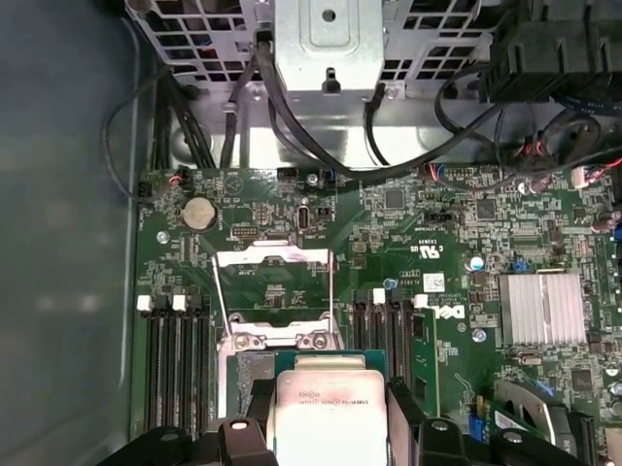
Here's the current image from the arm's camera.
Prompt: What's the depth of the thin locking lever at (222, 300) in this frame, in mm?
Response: about 229 millimeters

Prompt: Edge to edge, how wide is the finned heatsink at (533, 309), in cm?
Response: about 4.7 centimeters

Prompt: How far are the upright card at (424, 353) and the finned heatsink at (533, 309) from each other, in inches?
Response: about 2.9 inches

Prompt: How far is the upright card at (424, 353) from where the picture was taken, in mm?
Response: about 211 millimeters

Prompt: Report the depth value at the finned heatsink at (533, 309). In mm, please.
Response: about 226 millimeters

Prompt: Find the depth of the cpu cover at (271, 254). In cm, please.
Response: about 23.8 centimeters

